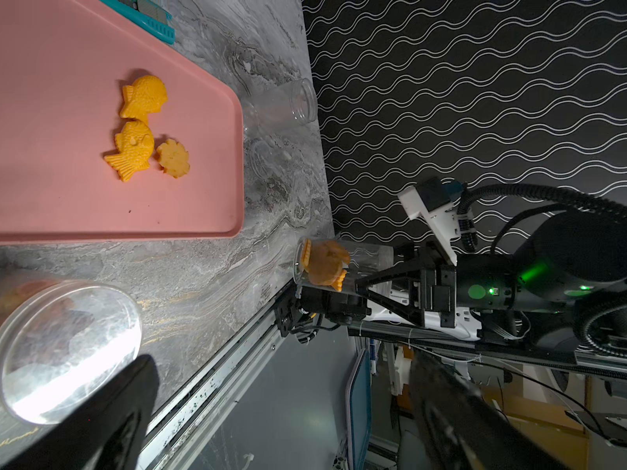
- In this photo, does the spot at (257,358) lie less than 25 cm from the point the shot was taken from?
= No
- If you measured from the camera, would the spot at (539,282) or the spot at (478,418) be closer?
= spot at (478,418)
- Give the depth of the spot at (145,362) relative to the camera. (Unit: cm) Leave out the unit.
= 7.6
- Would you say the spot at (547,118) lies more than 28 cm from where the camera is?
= Yes
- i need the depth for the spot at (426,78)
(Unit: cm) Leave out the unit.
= 64.1
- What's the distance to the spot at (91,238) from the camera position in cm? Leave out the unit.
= 22.6
